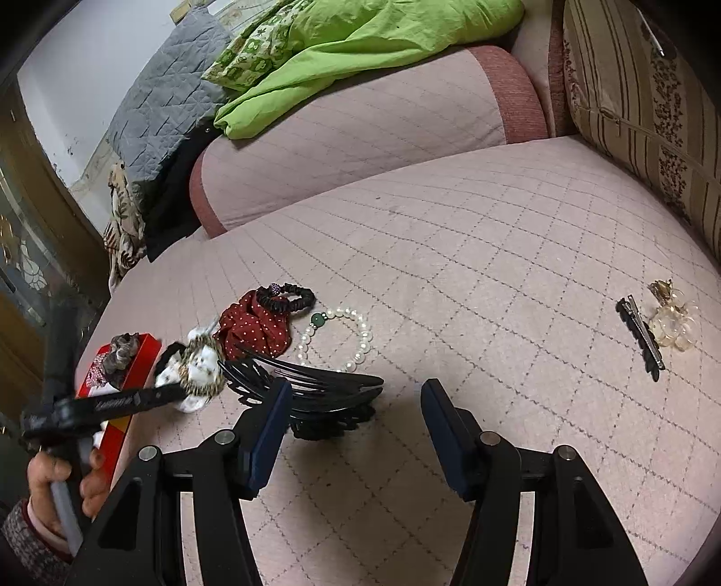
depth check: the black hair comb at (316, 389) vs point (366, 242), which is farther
point (366, 242)
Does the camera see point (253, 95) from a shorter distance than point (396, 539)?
no
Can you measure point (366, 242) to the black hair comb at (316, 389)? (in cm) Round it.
18 cm
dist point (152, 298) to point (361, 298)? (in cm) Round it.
52 cm
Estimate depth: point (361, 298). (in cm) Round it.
24 cm
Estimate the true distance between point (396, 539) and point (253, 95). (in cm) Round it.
63 cm
